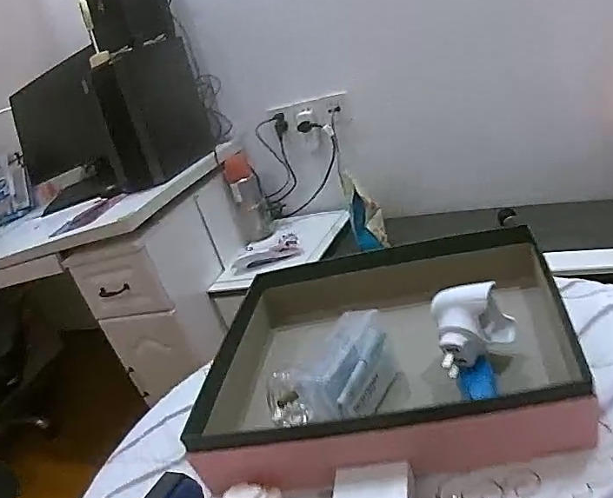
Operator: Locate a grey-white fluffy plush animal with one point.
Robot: This image doesn't seem to have a grey-white fluffy plush animal in it.
